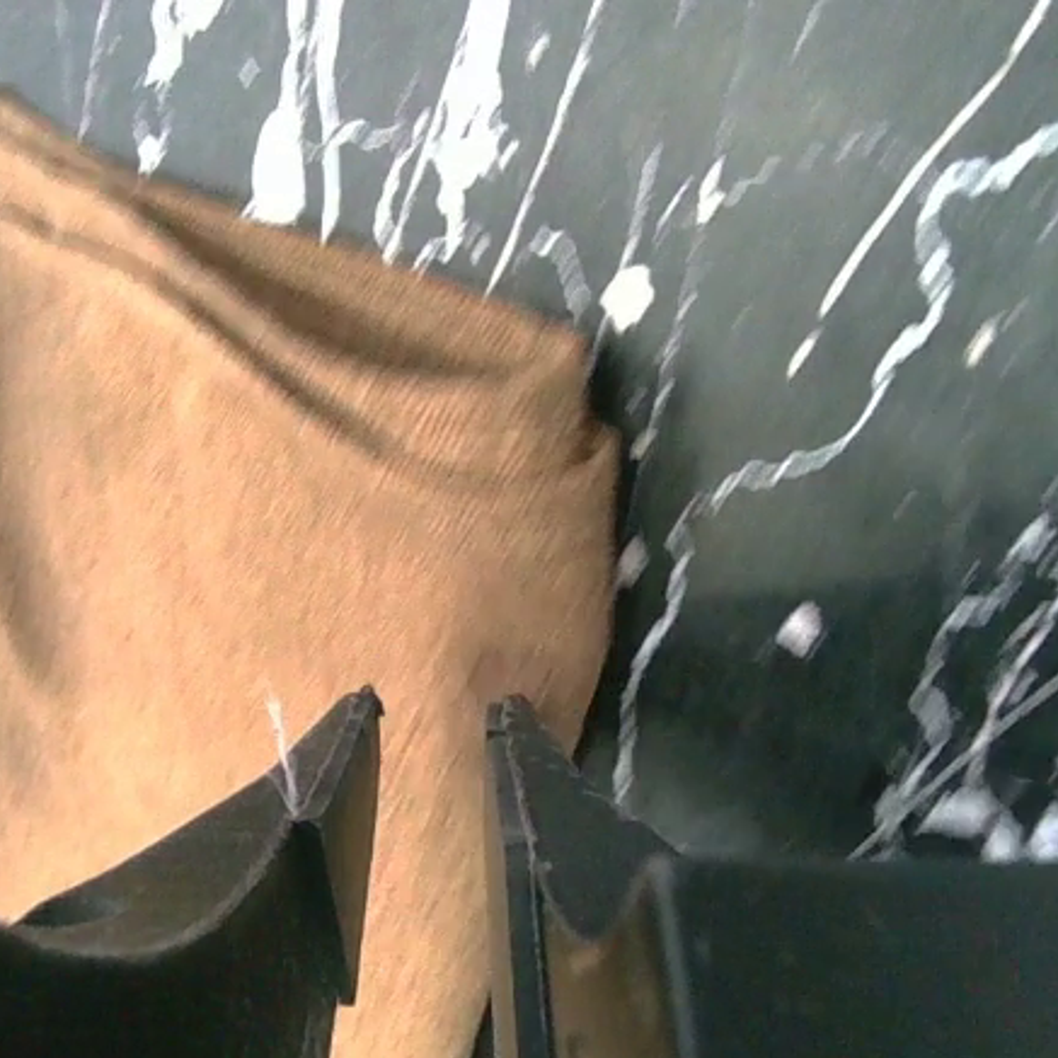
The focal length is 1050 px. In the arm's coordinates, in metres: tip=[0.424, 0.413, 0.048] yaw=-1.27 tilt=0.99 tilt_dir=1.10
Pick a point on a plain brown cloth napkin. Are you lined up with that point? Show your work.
Plain brown cloth napkin: at (282, 458)
Going straight down, the gripper lands at: (513, 685)
Error right in the image ≈ -0.056 m
Error up in the image ≈ 0.030 m
Image right, in the arm's axes = (cos(yaw), sin(yaw)) = (cos(-1.27), sin(-1.27)) = (0.296, -0.955)
Image up, in the arm's axes = (-sin(yaw), cos(yaw)) = (0.955, 0.296)
Move = error right × image right + error up × image up = -0.056 × (0.296, -0.955) + 0.030 × (0.955, 0.296) = (0.012, 0.062) m
Target = tip + move = (0.424, 0.413) + (0.012, 0.062) = (0.436, 0.475) m
Length of the move = √(0.012² + 0.062²) = 0.063 m
Lined up (within 0.02 m)? 0.063 ≥ 0.02, so no
